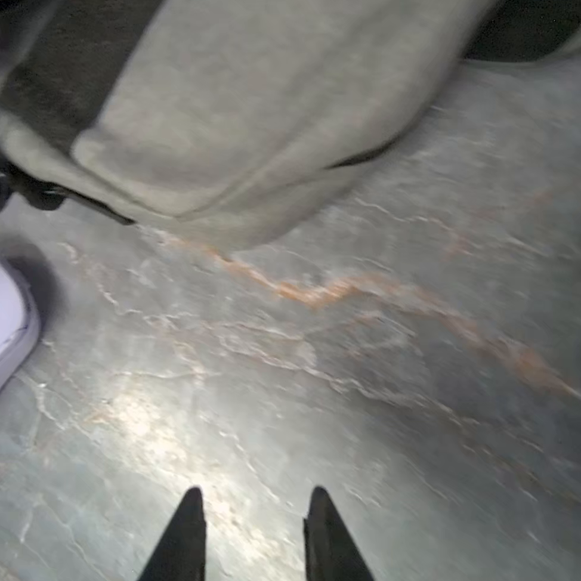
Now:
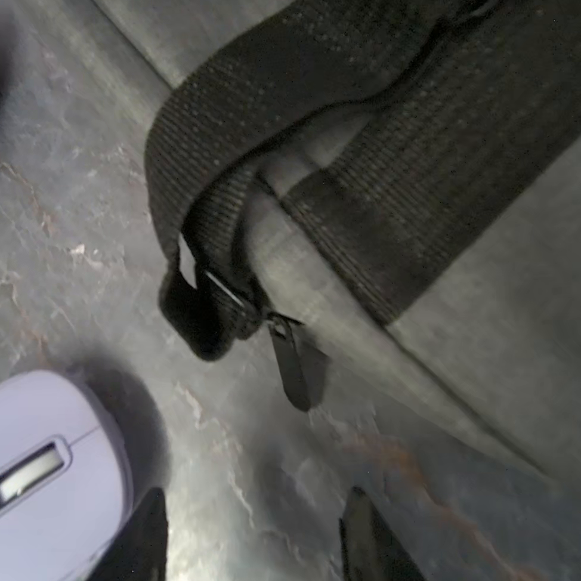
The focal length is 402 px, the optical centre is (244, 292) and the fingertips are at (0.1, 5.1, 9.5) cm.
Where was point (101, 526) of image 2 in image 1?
[9, 321]
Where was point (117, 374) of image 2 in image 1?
[19, 247]
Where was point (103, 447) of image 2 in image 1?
[3, 277]
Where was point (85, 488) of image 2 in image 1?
out of view
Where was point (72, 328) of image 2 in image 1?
out of view
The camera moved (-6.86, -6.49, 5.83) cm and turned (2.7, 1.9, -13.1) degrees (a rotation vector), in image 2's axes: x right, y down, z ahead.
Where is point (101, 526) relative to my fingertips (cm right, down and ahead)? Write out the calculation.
Same point in image 1: (9, 321)
Lens distortion: small
Corrected for the turn = (9, 321) rotated by (-2.7, -1.9, 13.1) degrees = (-12, 284)
Shift in y = 284 - 526 = -242 px
Pixels from centre = 284 - 292 = -8 px
Depth = (focal length · move down - pixels from centre · move ahead) / shift = (402 · (-6.49) - (-8) · 5.83) / (-242) = (-2608.98 - (-46.64)) / (-242) = -2562.34 / (-242) = 10.6 cm
Right of the camera ≈ -3.8 cm
Down from the camera ≈ 5.8 cm
Offset = (right, down, depth) - fingertips = (-3.8, 5.8, 10.6) - (0.1, 5.1, 9.5) = (-3.9, 0.7, 1.1) cm
Between the fingers? maybe
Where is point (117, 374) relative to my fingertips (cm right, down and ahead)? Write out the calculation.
Same point in image 1: (19, 247)
Lens distortion: small
Corrected for the turn = (19, 247) rotated by (-2.7, -1.9, 13.1) degrees = (17, 213)
Shift in y = 213 - 374 = -161 px
Pixels from centre = 213 - 292 = -79 px
Depth = (focal length · move down - pixels from centre · move ahead) / shift = (402 · (-6.49) - (-79) · 5.83) / (-161) = (-2608.98 - (-460.57)) / (-161) = -2148.41 / (-161) = 13.3 cm
Right of the camera = (x - centre x) · depth / focal length = (117 - 244) · 13.3 / 402 = -4.2 cm
Down from the camera = (y - centre y) · depth / focal length = (374 - 292) · 13.3 / 402 = 2.7 cm
Offset = (right, down, depth) - fingertips = (-4.2, 2.7, 13.3) - (0.1, 5.1, 9.5) = (-4.3, -2.4, 3.8) cm
Between the fingers? no
